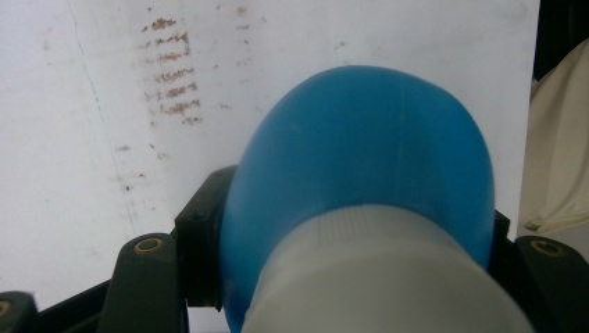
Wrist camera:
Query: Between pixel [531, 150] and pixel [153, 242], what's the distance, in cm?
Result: 39.3 cm
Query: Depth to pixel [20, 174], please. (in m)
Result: 0.238 m
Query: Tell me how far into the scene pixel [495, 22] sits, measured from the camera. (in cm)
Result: 19.7 cm
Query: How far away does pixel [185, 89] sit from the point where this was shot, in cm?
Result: 21.6 cm
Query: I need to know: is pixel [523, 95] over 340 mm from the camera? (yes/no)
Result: no
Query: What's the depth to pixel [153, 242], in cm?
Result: 8.2 cm
